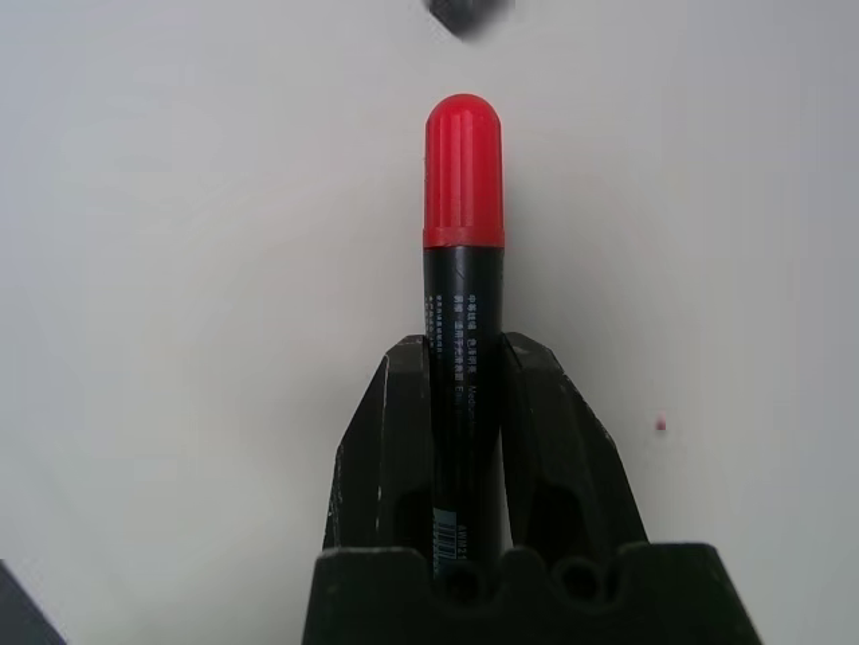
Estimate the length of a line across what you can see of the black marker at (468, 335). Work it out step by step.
Physical span ≈ 1.6 cm
Opposite edges: (427, 335), (499, 335)
Span in the image = 499 − 427 = 72 px
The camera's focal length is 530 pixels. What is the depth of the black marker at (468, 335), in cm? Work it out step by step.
Depth = focal length × physical span ÷ span in the image = 530 × 1.6 ÷ 72 = 11.8 cm
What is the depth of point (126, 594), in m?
0.173
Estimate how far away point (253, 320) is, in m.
0.170
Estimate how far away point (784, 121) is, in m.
0.190
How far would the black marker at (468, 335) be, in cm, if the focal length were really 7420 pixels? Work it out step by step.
Depth = focal length × physical span ÷ span in the image = 7420 × 1.6 ÷ 72 = 164.9 cm
